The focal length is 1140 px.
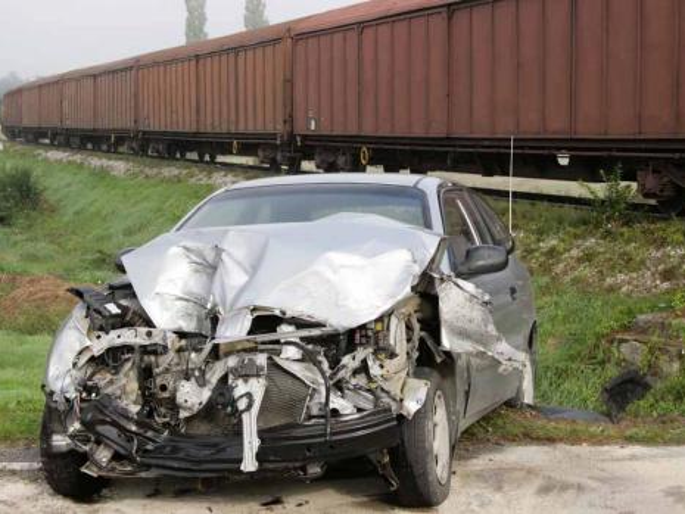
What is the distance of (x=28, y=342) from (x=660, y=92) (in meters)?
8.24

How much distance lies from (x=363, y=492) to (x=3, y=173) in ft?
116

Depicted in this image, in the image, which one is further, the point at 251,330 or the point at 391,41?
the point at 391,41

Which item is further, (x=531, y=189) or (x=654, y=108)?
(x=531, y=189)

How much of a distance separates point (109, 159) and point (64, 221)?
715 centimetres

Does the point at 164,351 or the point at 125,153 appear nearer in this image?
the point at 164,351

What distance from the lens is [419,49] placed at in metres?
19.7

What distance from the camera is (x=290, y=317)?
488 cm

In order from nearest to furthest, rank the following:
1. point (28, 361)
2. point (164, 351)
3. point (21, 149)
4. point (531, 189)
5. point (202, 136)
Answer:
point (164, 351), point (28, 361), point (531, 189), point (202, 136), point (21, 149)

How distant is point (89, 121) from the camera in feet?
154

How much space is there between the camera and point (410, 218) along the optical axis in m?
6.35

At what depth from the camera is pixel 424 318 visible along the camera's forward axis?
5366mm

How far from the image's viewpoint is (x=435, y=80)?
1921 centimetres

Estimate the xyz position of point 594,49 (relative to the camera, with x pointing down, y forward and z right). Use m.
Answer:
(-2.76, 15.11, 3.35)

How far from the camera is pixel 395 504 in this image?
5.07 m

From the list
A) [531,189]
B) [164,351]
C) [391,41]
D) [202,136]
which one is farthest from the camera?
[202,136]

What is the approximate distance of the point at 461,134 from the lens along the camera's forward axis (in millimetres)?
18514

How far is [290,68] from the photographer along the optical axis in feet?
83.5

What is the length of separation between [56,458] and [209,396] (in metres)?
0.89

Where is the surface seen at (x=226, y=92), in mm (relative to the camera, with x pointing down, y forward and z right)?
(-4326, 30101, -3049)

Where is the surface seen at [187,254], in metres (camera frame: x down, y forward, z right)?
(-0.01, 5.48, -0.74)

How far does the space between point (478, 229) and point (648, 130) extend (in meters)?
7.99

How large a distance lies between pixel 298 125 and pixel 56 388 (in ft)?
66.9
